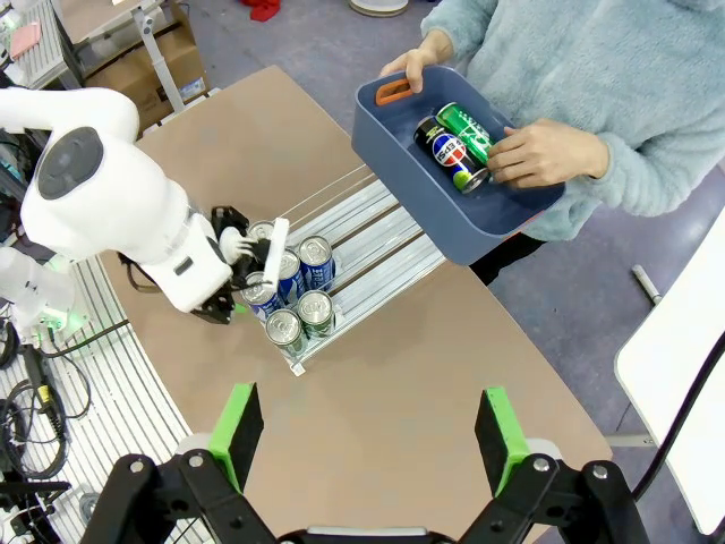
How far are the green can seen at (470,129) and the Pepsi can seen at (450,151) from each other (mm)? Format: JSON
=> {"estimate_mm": 51}
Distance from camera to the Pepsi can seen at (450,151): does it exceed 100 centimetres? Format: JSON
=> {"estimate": false}
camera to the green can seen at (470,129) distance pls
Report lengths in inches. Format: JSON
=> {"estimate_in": 22.9}
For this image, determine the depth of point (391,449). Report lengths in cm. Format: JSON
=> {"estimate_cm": 65.6}
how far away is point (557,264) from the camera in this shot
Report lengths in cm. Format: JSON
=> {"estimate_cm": 179.5}
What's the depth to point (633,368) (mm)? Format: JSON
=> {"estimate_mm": 723}
